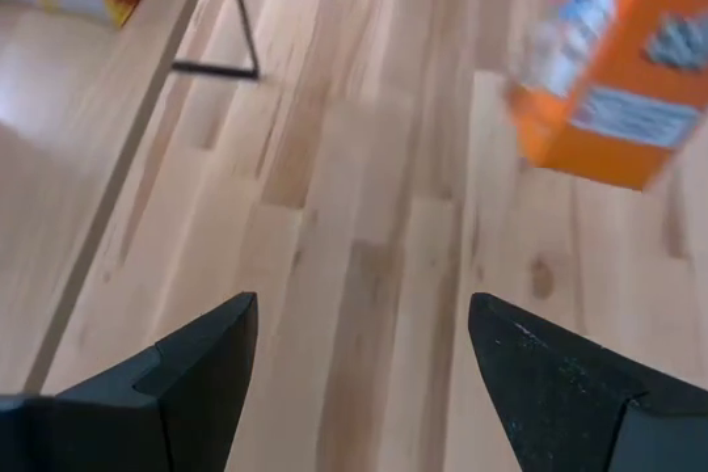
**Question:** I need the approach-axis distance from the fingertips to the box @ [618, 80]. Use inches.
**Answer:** 1.7 inches or so.

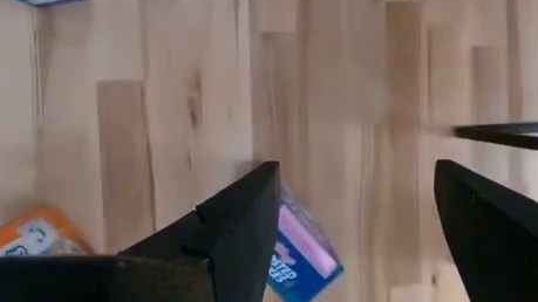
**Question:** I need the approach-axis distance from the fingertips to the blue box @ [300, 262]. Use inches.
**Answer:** 3.7 inches or so.

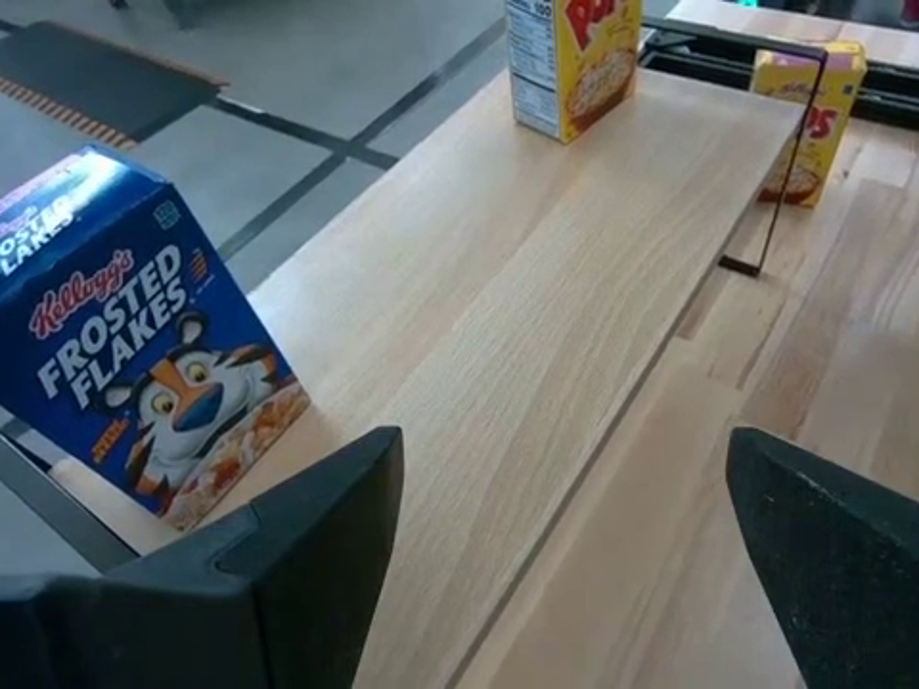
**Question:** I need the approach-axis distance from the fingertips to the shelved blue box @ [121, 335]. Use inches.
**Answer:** 3.1 inches or so.

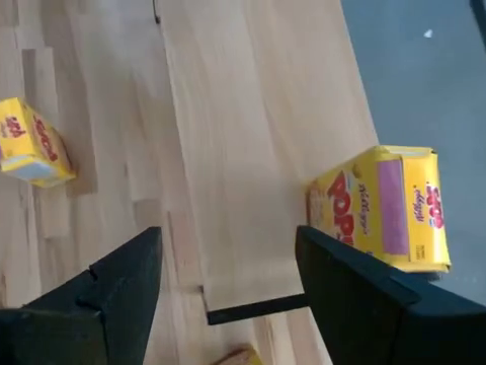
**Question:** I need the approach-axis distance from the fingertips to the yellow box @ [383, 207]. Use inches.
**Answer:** 3.1 inches or so.

